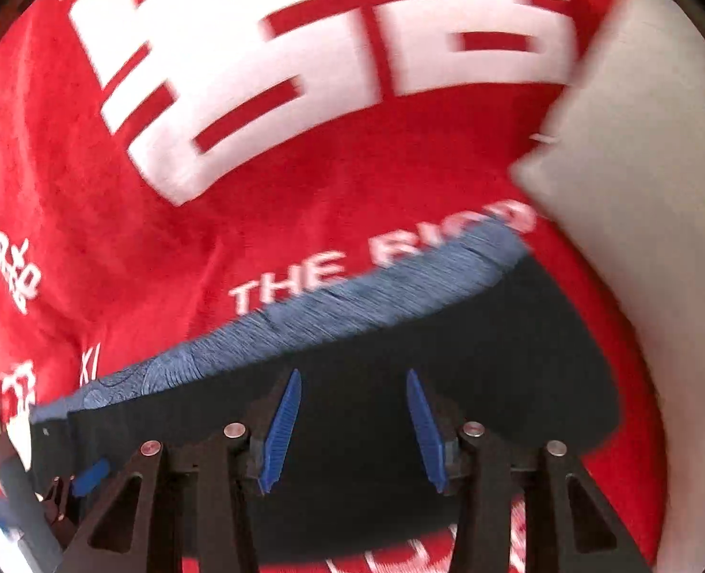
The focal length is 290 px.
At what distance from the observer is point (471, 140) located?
19.1 cm

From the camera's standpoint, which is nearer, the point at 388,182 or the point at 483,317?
the point at 483,317

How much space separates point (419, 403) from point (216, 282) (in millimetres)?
199

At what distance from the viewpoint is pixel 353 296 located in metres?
0.170

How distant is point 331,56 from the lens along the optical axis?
13.6cm

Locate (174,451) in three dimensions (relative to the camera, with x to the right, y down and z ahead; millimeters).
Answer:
(-56, 50, 68)

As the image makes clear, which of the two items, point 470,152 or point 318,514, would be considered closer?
point 318,514

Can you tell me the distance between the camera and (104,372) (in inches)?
9.65

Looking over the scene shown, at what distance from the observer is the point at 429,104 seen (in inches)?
6.65

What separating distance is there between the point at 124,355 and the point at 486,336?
1.104ft

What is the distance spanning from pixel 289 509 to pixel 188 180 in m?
0.222

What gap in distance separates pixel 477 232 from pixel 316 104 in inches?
5.10

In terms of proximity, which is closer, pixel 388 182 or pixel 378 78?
pixel 378 78

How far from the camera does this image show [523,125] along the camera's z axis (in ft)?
0.595

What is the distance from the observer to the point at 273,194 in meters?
0.209

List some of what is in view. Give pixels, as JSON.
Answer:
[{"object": "beige cushion", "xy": [646, 212]}]

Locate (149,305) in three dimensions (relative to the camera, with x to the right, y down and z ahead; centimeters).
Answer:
(-21.2, 1.7, 25.3)

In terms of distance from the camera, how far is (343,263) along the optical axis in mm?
203
